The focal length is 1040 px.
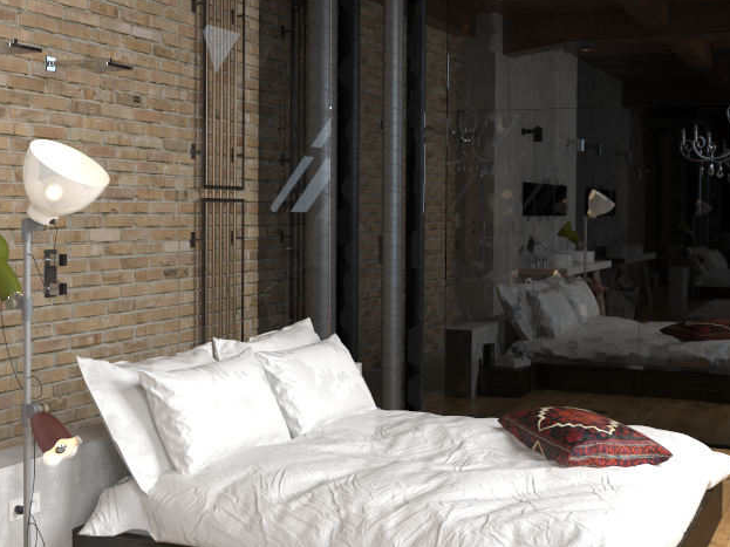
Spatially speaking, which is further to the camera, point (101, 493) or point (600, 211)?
point (600, 211)

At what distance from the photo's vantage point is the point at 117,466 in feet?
13.6

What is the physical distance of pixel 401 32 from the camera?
21.4 ft

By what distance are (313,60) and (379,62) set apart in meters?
1.12

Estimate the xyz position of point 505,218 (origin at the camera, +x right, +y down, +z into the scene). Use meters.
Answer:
(0.88, -0.35, 6.47)

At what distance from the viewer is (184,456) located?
385 centimetres

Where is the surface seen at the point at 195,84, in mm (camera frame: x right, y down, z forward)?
(-776, -866, 4819)

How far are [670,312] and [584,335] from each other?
1.81 ft

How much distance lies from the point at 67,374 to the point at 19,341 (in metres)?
0.29

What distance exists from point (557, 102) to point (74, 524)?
379 cm

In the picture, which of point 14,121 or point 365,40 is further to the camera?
point 365,40

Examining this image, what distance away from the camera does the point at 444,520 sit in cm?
335

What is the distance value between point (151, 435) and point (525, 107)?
344 cm

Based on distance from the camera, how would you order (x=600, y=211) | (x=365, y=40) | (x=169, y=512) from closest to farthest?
(x=169, y=512), (x=600, y=211), (x=365, y=40)

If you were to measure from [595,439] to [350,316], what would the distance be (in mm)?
3245

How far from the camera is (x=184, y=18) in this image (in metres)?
4.73

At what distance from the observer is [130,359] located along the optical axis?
4.49 m

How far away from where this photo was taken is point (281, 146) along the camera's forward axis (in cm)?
551

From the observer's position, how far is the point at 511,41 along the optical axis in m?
6.39

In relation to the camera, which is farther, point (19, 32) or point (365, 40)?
point (365, 40)

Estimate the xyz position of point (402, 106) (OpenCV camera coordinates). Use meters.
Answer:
(0.24, -1.06, 6.56)

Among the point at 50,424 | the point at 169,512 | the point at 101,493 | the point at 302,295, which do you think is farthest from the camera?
the point at 302,295

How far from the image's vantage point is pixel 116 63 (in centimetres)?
434
